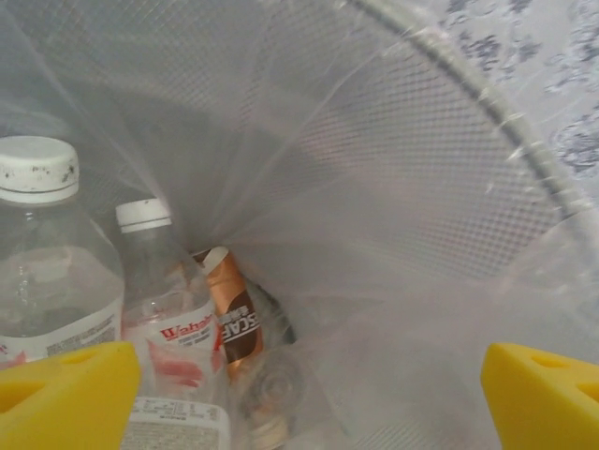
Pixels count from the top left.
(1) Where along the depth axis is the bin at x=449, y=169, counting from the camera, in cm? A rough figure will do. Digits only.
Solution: 17
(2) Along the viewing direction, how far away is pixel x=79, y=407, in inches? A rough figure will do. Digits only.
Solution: 3
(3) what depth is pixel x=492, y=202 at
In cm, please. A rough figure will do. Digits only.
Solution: 15
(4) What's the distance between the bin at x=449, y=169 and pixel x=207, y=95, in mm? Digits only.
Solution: 130
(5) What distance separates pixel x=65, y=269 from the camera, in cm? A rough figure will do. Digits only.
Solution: 17
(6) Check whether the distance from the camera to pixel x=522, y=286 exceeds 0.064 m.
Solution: yes
